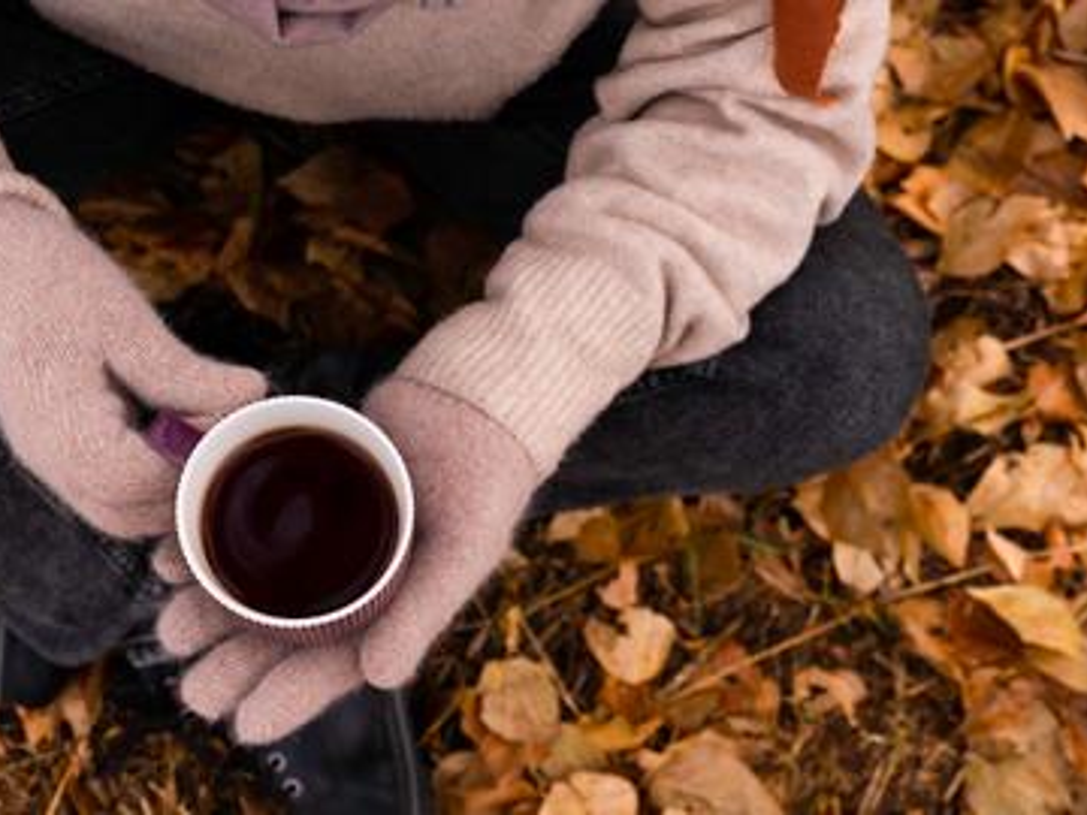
1. For this image, determine the depth of the knitted glove near x=421, y=608.
A: 0.449m
B: 2.737m
C: 0.820m
D: 1.498m
C
2. Determine the physical width of the sweater ribbed cuff near x=541, y=348.
A: 0.047m
B: 0.022m
C: 0.102m
C
3. Not the length, the width: how wide is the knitted glove near x=421, y=608?
A: 0.103m
B: 0.048m
C: 0.022m
D: 0.221m
A
4. Does a 0.038m opening suffice to grasp the dark coffee in cup near x=300, y=523 across its width?
A: No
B: Yes
A
5. What is the distance between the camera and the dark coffee in cup near x=300, y=523?
A: 0.393m
B: 0.816m
B
